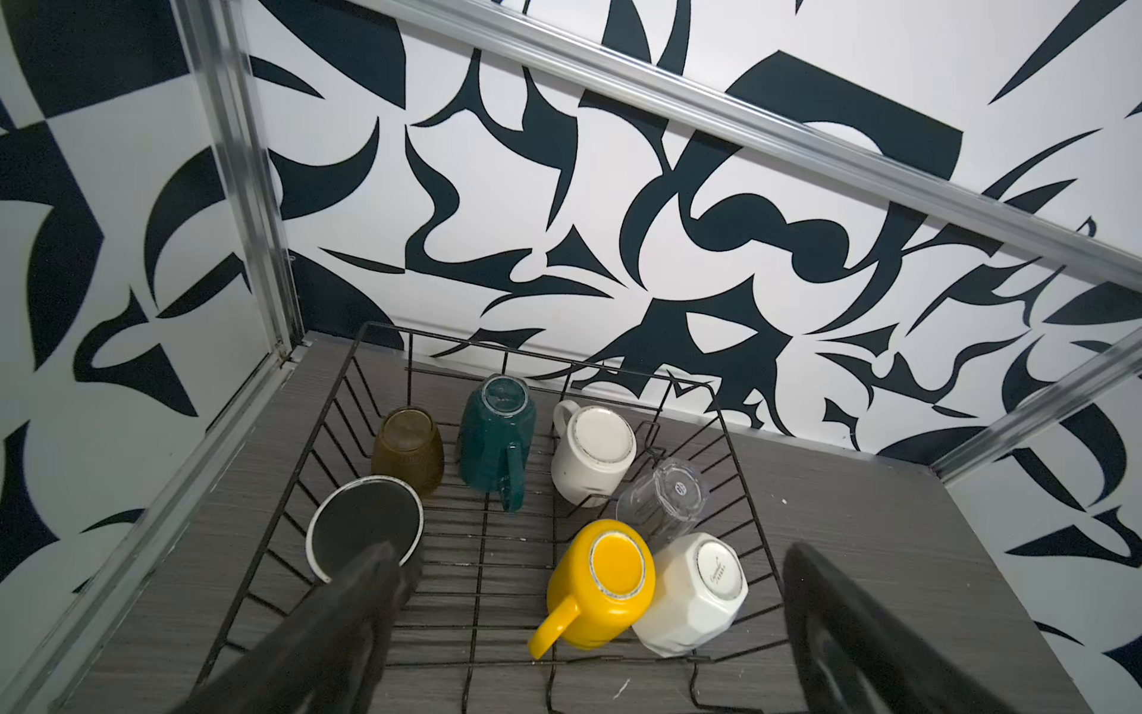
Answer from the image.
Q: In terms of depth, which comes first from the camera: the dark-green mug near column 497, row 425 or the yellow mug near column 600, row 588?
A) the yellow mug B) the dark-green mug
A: A)
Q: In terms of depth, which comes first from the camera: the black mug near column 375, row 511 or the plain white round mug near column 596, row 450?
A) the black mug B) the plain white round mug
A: A)
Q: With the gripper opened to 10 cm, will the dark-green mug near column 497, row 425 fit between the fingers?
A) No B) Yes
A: B)
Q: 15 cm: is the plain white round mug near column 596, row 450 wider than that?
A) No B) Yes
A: A)
